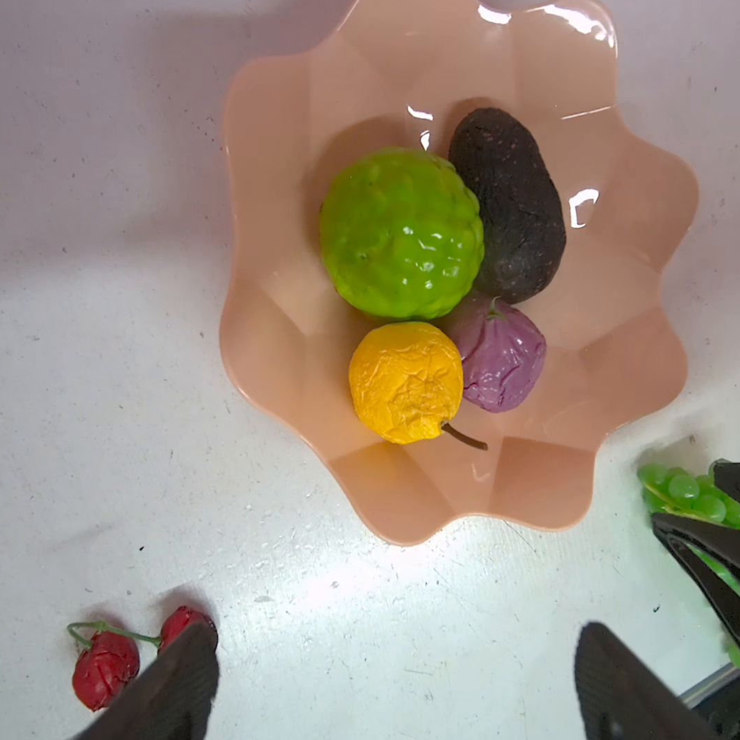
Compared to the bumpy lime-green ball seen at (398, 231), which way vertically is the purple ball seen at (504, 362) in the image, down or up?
down

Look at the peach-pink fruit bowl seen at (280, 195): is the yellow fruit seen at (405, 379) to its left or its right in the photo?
right

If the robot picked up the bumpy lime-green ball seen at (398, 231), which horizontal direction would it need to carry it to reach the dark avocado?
right

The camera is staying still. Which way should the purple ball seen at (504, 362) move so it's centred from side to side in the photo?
left

